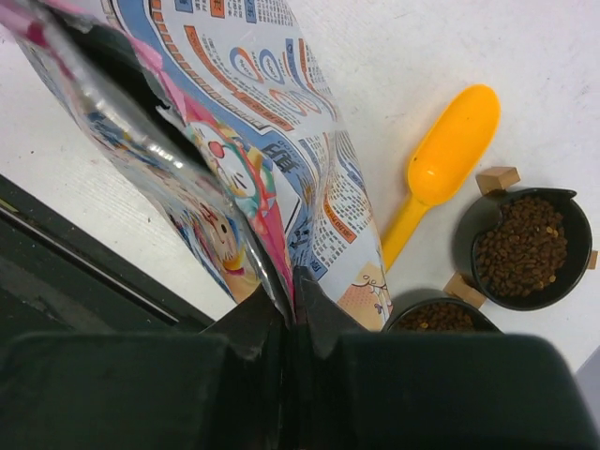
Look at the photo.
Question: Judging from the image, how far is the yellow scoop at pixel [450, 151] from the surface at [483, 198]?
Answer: 7.0 centimeters.

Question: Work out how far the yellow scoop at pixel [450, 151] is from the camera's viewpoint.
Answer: 36.1 centimeters.

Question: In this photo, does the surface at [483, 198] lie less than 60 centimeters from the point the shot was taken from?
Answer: Yep.

